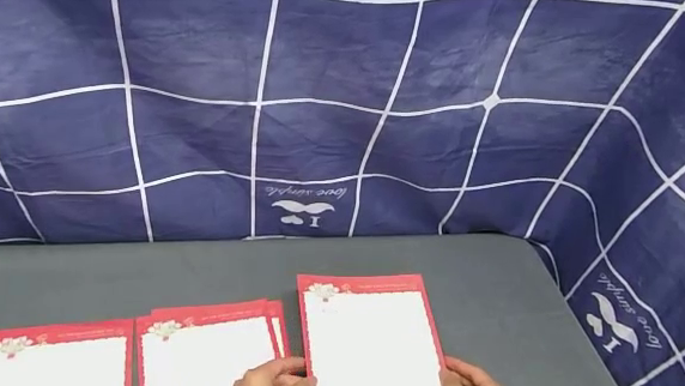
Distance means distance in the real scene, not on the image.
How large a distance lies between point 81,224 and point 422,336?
18.64 inches

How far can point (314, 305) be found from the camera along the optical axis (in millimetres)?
697

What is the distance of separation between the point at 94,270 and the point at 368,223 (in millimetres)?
403

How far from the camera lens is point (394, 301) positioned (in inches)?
28.98

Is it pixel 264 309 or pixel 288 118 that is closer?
pixel 288 118

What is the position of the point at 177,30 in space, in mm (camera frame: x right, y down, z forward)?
(-166, -181, 531)

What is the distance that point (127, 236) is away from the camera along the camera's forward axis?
77.0cm

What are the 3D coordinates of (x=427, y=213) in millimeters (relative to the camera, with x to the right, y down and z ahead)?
(131, 35, 870)

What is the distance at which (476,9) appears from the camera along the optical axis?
0.60 metres

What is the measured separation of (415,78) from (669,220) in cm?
33.2

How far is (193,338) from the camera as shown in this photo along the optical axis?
0.69 metres

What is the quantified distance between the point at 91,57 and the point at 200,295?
1.225ft

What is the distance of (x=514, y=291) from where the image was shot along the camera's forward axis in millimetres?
855

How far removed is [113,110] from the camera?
0.63 metres

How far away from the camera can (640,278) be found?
2.291ft

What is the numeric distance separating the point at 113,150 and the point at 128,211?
113 millimetres

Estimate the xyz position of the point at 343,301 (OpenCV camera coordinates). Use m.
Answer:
(0.000, 0.152, 0.713)

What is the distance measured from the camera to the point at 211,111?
0.63 metres

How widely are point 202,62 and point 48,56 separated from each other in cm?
16.0
